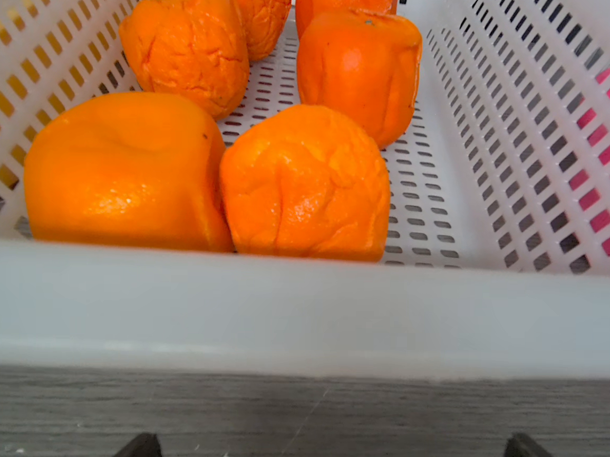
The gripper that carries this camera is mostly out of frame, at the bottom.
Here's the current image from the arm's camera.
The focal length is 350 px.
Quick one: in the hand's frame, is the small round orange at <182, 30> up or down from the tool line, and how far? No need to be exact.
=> It's 10 centimeters up in the gripper's frame.
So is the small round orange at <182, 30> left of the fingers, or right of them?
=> Left, as far as I can tell.
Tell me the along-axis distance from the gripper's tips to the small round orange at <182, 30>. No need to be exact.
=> About 13 centimeters along the axis.
